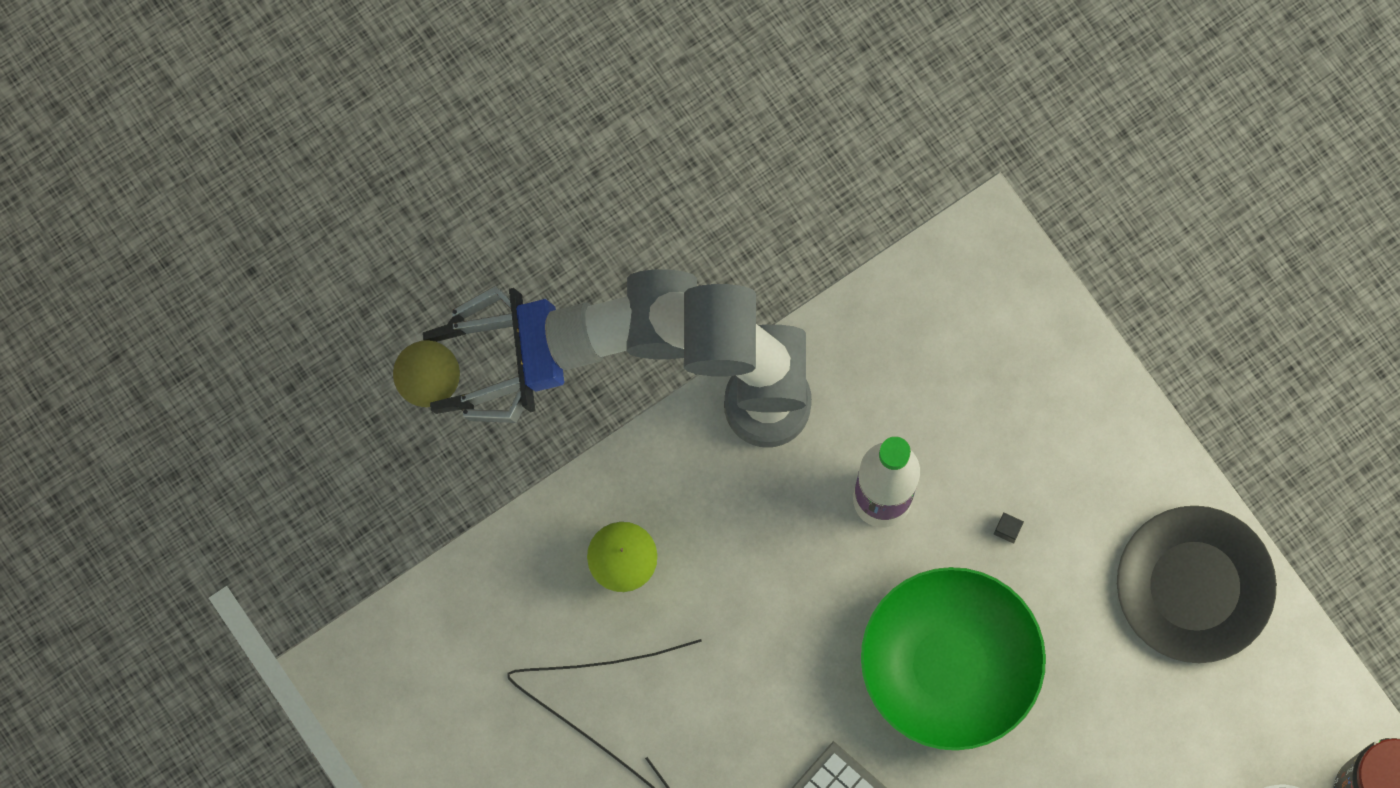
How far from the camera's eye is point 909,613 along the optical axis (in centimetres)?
393.2

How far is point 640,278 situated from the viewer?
376.3 cm

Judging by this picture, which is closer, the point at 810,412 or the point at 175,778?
the point at 810,412

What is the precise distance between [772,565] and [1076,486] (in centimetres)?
32.3

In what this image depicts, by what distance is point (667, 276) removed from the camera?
3758mm

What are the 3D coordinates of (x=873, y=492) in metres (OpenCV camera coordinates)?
(0.171, 0.097, 3.828)

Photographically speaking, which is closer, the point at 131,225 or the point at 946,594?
the point at 946,594

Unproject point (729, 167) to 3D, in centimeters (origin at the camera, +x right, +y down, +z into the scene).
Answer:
(3.8, -28.9, 493.5)

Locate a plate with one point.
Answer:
[1196, 584]

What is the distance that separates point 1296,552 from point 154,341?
4.776 ft

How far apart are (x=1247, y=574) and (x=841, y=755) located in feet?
1.496

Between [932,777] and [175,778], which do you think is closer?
[932,777]

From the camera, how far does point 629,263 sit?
490.6 cm

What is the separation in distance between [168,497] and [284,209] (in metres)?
0.397

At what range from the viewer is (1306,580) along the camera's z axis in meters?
4.821

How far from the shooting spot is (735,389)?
12.996 ft

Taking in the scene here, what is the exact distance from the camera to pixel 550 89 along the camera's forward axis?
4.957 metres

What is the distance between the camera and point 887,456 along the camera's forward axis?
3.746 meters
